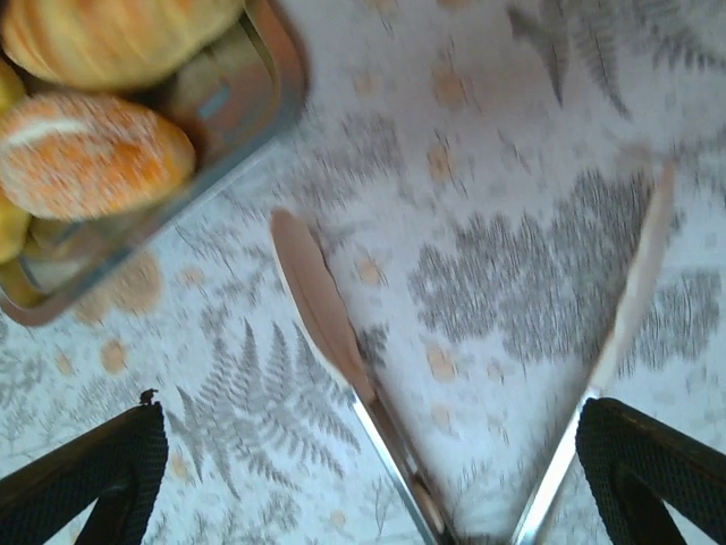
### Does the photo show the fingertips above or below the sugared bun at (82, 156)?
below

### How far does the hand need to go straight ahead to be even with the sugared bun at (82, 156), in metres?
0.140

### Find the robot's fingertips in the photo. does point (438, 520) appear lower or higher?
lower

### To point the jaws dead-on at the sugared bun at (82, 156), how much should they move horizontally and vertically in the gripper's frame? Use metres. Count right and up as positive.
[-0.137, 0.029]

